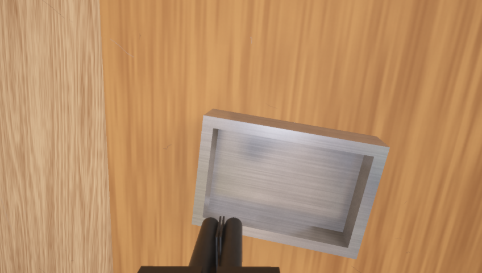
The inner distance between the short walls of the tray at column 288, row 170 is 9.2 cm.
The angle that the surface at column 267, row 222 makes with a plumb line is 0°.
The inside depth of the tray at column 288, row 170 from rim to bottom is 1.7 cm.
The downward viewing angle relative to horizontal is 73°.
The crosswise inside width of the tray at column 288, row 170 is 6.0 cm.
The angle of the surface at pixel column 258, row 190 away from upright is 90°.
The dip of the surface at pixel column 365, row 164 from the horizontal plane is 90°.
